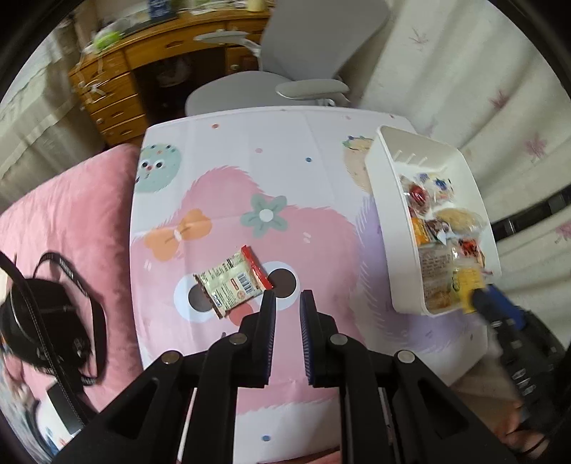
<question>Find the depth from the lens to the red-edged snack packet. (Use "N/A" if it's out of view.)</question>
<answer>Approx. 299 mm</answer>
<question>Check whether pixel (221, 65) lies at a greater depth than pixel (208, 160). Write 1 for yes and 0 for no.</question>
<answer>1</answer>
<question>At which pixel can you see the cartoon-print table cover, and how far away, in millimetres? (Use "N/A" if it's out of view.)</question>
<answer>(232, 143), 380 mm</answer>
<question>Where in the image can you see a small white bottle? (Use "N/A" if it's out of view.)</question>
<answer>N/A</answer>
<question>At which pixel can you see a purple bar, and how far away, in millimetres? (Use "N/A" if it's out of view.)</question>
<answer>N/A</answer>
